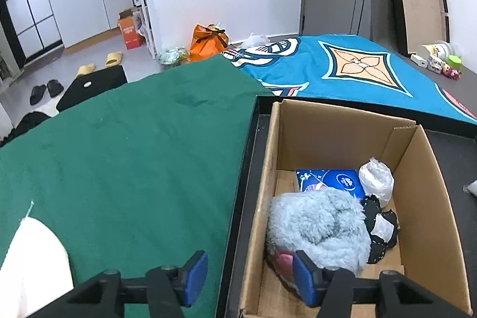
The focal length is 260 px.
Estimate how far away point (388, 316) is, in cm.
6.1
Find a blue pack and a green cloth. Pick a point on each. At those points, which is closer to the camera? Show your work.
Blue pack: at (345, 180), depth ≈ 26.2 cm
Green cloth: at (131, 175), depth ≈ 32.6 cm
Comparison: 26.2 < 32.6
Closer: blue pack
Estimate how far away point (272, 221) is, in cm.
19.3
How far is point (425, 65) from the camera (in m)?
0.575
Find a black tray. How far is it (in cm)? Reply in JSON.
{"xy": [464, 149], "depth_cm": 32.8}
